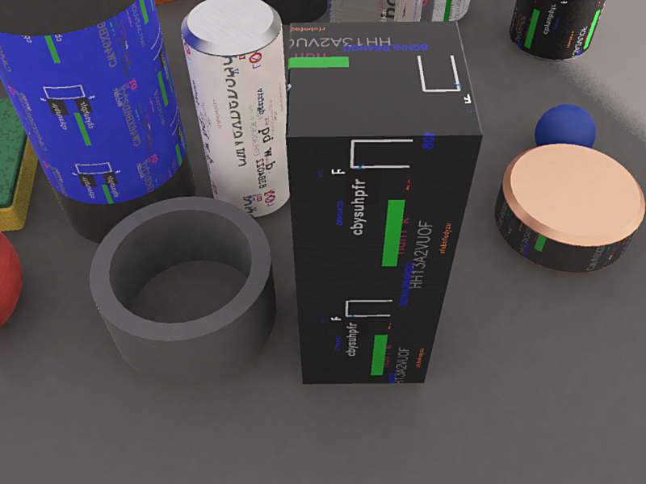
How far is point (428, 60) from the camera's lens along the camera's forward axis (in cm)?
25.0

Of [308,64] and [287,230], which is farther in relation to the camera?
[287,230]

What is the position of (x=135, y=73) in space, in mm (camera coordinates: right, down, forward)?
(-96, -87, 345)

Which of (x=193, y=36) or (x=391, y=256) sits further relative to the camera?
(x=193, y=36)

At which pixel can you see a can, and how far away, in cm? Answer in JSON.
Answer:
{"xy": [240, 100], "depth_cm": 36.2}

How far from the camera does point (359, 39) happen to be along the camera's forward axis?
258 millimetres

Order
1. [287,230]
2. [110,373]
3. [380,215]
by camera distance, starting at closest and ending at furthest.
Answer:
[380,215], [110,373], [287,230]

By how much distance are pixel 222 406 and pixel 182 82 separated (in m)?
0.281

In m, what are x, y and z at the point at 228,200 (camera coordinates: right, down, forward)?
(-0.061, -0.027, 0.429)

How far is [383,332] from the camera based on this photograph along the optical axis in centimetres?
32.5

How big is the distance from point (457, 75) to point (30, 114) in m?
0.229

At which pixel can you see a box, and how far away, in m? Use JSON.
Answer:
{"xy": [375, 191], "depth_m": 0.247}

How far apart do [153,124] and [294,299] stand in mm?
129

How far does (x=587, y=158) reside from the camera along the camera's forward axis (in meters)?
0.425

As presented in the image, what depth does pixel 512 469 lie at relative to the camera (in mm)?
337

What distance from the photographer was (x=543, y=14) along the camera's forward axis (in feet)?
1.686

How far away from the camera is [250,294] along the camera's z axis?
34.7 cm

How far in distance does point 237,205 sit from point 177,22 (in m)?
0.239

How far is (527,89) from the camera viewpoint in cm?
52.4
